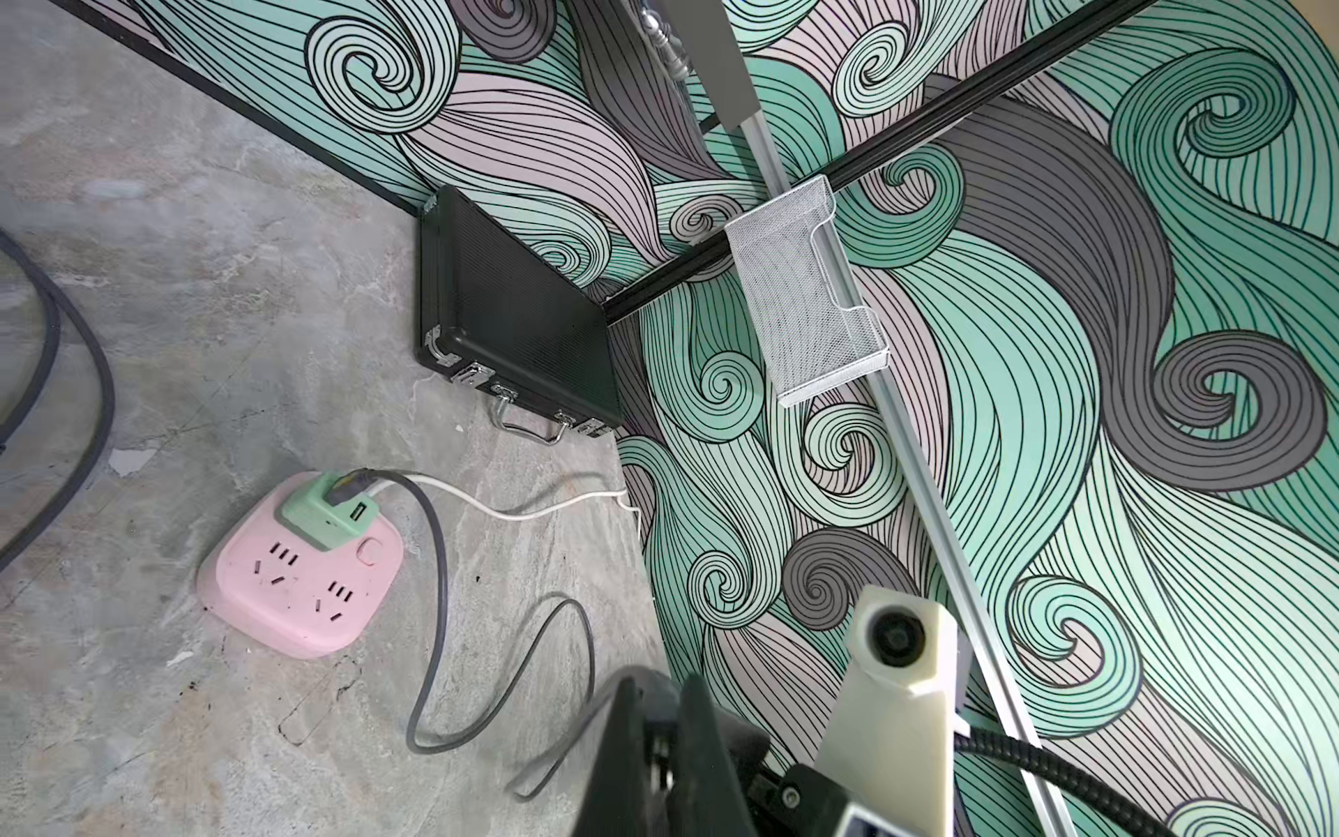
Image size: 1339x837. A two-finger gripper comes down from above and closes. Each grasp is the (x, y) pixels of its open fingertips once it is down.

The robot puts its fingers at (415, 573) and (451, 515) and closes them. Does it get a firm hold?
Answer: Yes

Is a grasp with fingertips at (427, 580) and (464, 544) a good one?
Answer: No

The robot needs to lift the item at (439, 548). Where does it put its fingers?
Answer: [[411, 552], [450, 518]]

